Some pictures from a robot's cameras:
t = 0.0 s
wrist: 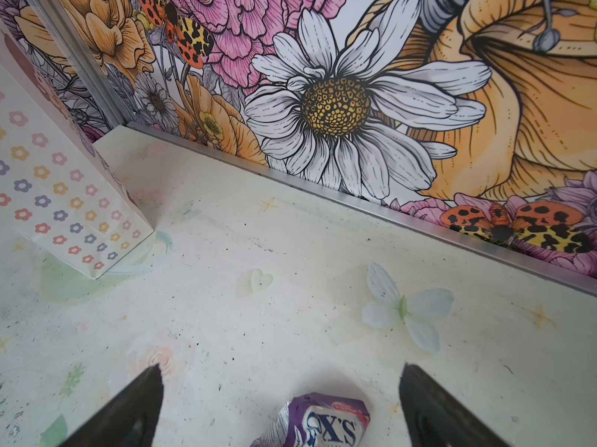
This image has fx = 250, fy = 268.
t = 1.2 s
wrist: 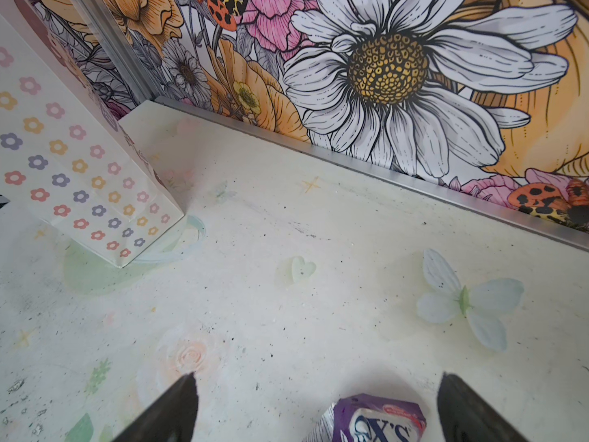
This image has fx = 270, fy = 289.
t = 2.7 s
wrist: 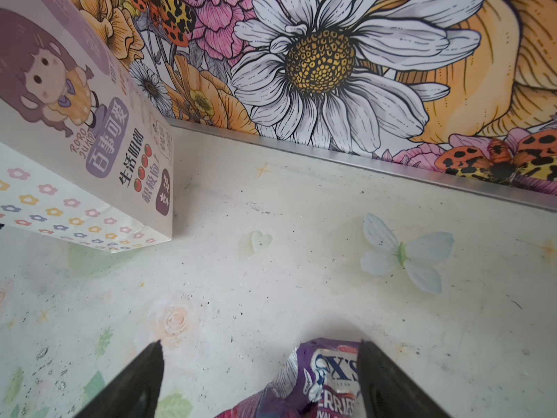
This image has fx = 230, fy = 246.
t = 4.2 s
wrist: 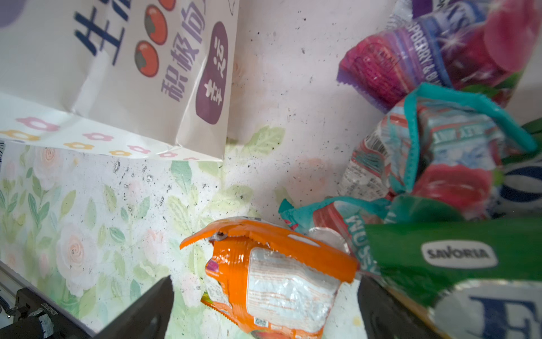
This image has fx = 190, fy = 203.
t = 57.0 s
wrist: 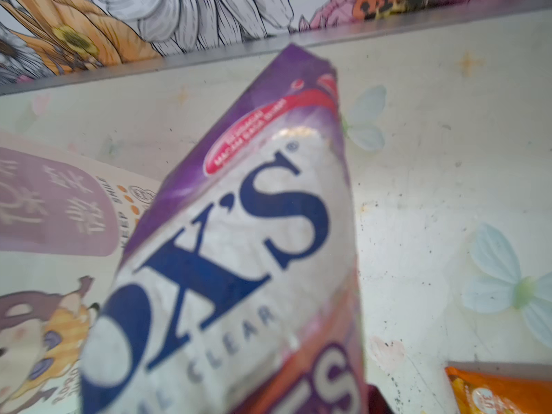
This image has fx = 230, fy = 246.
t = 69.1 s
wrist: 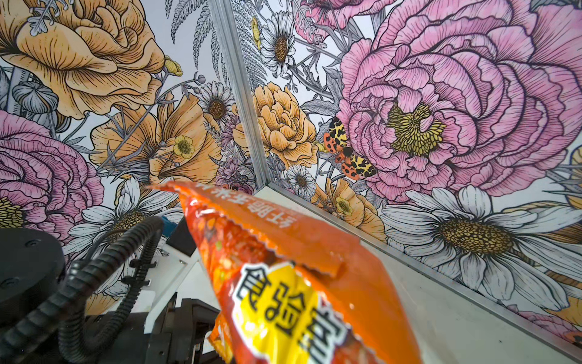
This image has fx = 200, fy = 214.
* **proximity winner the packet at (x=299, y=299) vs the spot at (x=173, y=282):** packet at (x=299, y=299)
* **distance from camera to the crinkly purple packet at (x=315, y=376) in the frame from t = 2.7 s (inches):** 8
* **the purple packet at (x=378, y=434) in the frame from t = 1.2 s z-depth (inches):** 7
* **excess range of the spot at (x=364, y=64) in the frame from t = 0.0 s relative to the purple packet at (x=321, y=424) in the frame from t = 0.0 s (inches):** 4
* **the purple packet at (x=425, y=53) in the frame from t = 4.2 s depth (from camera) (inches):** 4
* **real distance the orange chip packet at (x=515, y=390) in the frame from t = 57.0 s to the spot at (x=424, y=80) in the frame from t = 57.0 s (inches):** 12
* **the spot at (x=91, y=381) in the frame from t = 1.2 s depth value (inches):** 13
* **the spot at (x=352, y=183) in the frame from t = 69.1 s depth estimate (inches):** 21
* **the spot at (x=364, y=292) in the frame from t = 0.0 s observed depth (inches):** 13
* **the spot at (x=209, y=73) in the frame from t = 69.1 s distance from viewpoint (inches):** 22
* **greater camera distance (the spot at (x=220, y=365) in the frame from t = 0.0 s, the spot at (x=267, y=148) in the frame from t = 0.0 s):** spot at (x=267, y=148) in the frame from t = 0.0 s
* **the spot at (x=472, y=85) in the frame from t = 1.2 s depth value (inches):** 11
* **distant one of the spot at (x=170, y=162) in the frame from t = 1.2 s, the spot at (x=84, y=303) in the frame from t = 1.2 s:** spot at (x=170, y=162) in the frame from t = 1.2 s
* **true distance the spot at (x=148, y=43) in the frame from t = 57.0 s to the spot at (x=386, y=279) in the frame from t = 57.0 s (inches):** 20
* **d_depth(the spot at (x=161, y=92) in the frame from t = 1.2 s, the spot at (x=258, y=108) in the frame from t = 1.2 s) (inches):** 8
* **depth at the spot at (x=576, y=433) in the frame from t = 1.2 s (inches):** 8
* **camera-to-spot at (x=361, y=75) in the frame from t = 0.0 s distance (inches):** 12
